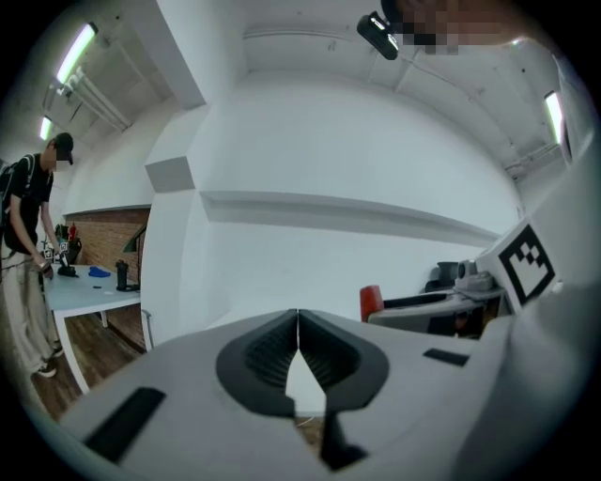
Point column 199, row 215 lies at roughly 79 cm from the camera.
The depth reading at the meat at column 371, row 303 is 12 cm.
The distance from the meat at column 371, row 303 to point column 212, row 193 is 98 cm.
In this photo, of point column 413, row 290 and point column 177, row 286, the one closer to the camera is point column 177, row 286.
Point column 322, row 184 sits 76 cm from the camera.
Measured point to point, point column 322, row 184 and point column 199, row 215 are 78 cm apart.
